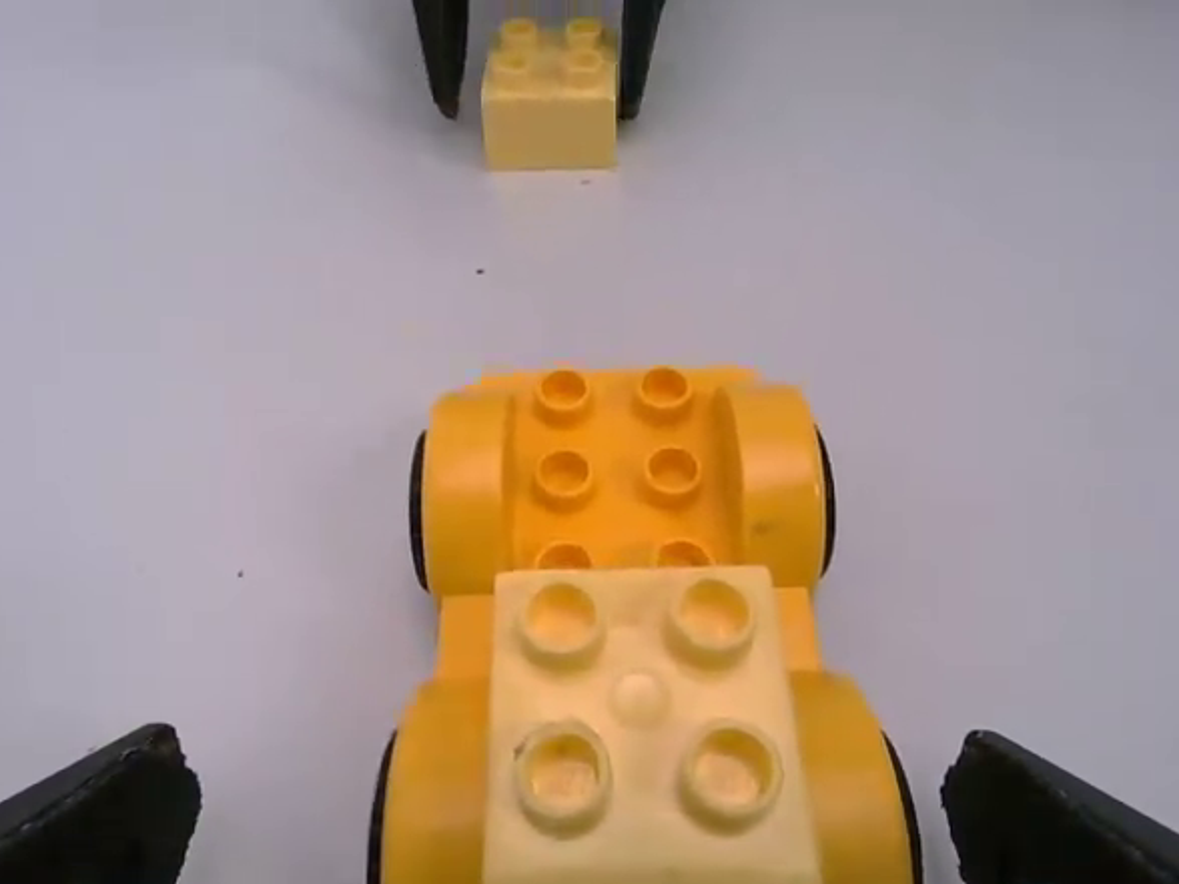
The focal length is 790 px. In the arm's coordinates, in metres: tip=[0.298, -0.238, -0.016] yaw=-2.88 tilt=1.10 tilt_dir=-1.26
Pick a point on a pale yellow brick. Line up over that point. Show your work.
Pale yellow brick: at (648, 860)
Going straight down, the gripper lands at: (566, 772)
Offset right in the picture ≈ 0.009 m
Offset up in the picture ≈ -0.013 m
Picture right, in the arm's axes = (cos(yaw), sin(yaw)) = (cos(-2.88), sin(-2.88)) = (-0.966, -0.259)
Picture up, in the arm's axes = (-sin(yaw), cos(yaw)) = (0.259, -0.966)
Move = offset right × picture right + offset up × picture up = 0.009 × (-0.966, -0.259) + (-0.013) × (0.259, -0.966) = (-0.012, 0.010) m
Target = tip + move = (0.298, -0.238) + (-0.012, 0.010) = (0.286, -0.228) m
Length of the move = √((-0.012)² + 0.010²) = 0.016 m
Lined up before the move (within 0.02 m)? 0.016 < 0.02, so yes
